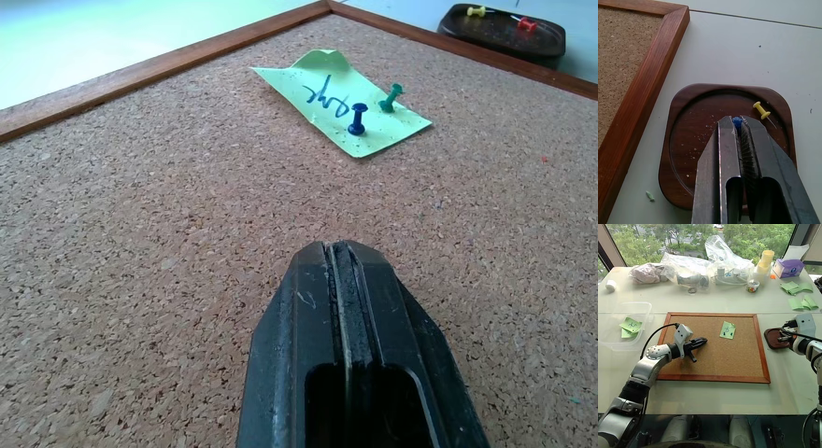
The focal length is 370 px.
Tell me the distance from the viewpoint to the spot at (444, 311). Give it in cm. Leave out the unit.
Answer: 10.4
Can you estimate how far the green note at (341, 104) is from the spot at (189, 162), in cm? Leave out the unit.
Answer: 8.1
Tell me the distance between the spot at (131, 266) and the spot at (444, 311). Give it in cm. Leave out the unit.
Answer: 9.1
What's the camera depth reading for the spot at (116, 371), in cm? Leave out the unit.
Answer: 8.6
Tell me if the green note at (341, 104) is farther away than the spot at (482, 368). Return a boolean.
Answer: True
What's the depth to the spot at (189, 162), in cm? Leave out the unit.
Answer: 14.0
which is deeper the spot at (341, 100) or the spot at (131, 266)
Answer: spot at (341, 100)
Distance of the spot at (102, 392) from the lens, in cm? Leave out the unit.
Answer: 8.3
